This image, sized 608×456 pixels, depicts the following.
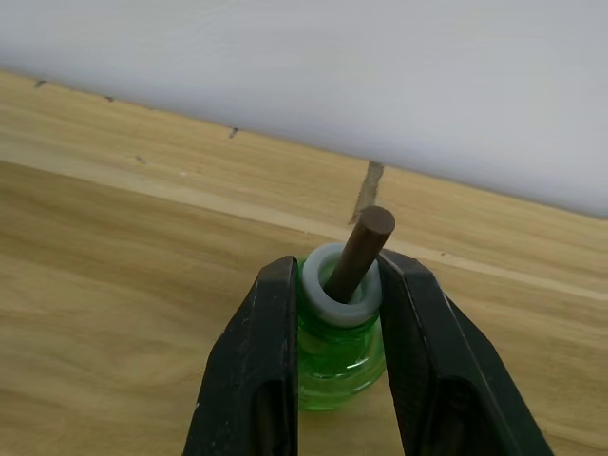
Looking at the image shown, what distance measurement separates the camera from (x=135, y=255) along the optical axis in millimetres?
142

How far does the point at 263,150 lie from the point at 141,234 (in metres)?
0.081

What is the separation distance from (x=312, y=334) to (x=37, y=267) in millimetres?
106

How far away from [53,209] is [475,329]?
0.158m

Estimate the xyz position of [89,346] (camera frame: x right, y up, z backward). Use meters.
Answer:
(-0.069, -0.039, -0.119)

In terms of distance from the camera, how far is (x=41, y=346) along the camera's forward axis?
117 millimetres

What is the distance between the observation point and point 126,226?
0.149 metres

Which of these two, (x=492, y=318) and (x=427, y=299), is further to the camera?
(x=492, y=318)

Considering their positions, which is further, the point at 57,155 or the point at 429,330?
the point at 57,155

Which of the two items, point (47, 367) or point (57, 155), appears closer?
point (47, 367)

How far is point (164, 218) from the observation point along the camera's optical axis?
0.511 feet

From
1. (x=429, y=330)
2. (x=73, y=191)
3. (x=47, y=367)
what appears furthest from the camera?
(x=73, y=191)

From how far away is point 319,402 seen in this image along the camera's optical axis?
107mm

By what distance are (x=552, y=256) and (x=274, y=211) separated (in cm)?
13.4

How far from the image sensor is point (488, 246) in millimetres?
172

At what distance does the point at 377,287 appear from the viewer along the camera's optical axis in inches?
3.46

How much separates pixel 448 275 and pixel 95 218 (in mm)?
148

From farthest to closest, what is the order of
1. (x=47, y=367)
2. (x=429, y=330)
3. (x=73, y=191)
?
(x=73, y=191) → (x=47, y=367) → (x=429, y=330)

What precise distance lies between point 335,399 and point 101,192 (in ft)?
0.417

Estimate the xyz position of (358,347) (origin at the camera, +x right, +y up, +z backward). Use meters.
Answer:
(0.014, -0.031, -0.095)

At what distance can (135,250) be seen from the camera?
0.143m

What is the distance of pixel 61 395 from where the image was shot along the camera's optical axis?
0.110m

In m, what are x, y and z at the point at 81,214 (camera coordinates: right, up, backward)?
(-0.090, 0.005, -0.149)
